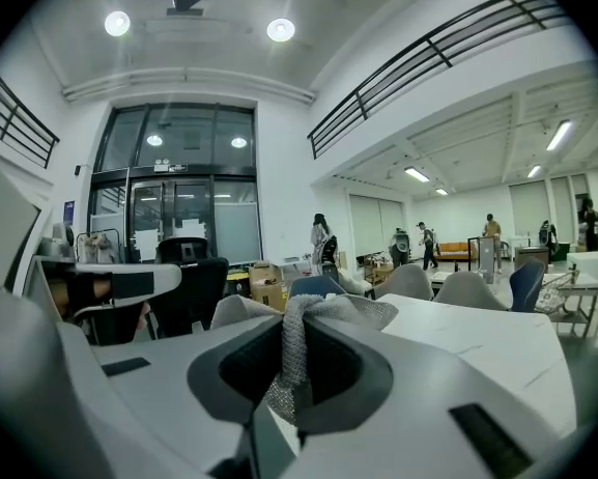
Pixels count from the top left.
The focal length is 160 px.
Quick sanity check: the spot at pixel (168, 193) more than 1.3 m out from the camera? Yes
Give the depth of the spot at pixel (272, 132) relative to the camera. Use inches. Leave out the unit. 117.9
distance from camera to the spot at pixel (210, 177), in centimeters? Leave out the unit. 262.9
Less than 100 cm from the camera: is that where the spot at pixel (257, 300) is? No
